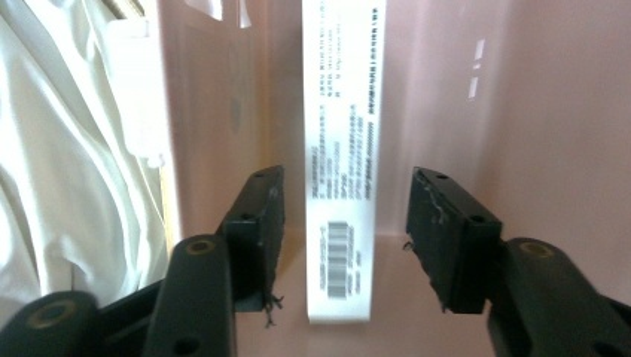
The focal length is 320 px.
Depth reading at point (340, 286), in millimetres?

141

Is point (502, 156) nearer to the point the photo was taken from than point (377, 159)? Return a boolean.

false

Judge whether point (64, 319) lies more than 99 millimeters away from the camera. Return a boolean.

false

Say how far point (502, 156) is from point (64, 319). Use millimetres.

229

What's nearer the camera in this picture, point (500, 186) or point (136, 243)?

point (500, 186)

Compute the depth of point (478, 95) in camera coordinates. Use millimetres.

200

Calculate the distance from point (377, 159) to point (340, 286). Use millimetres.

58

